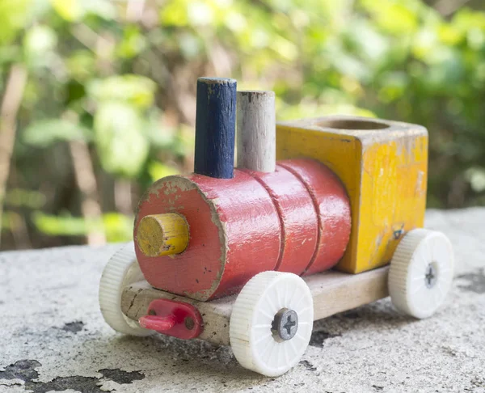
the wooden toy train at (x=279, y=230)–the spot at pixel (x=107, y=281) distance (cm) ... 8.0
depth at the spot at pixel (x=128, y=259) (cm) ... 44.4
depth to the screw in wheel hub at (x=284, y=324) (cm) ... 40.1
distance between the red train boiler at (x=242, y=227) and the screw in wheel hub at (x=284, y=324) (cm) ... 4.2
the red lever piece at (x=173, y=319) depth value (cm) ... 41.1
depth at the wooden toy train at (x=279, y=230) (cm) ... 42.0
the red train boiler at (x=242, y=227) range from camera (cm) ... 40.5
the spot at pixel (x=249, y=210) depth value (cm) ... 41.0
